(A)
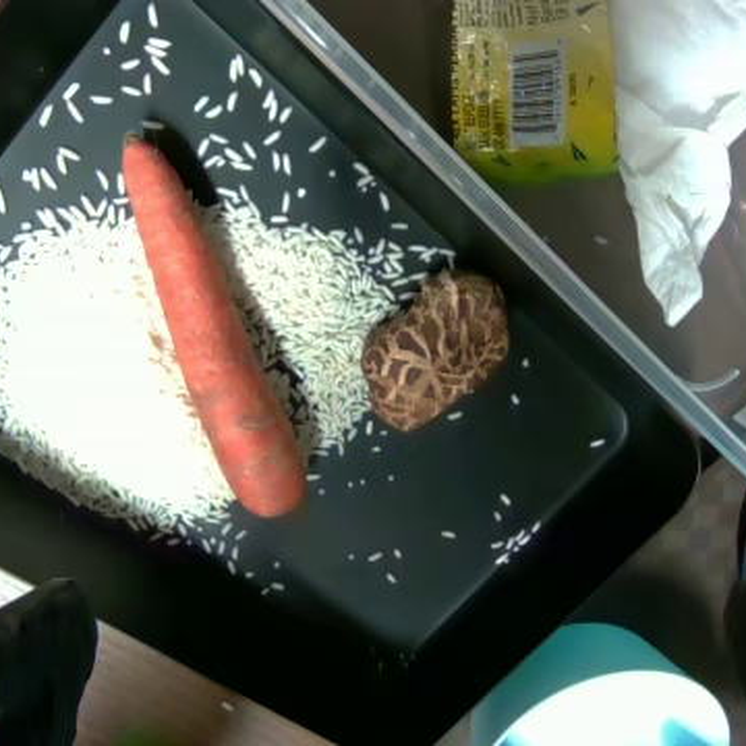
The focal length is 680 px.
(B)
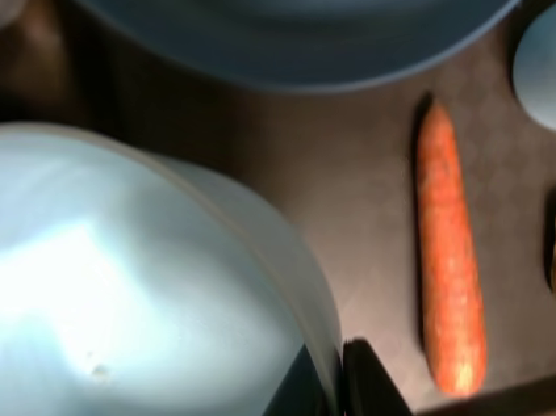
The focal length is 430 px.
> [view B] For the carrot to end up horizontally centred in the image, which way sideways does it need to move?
Left.
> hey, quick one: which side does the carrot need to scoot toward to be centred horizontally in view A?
Right.
